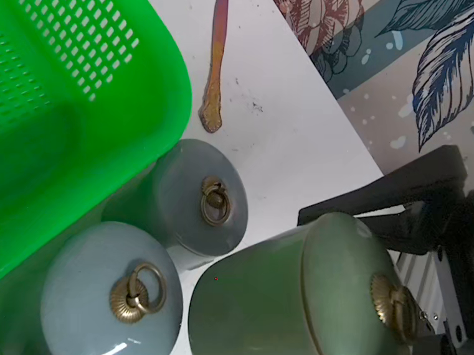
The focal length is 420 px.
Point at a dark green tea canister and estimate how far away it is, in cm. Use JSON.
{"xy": [271, 320], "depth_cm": 17.3}
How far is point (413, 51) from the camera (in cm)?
64.0
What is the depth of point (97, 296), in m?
0.206
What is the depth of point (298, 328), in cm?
16.3
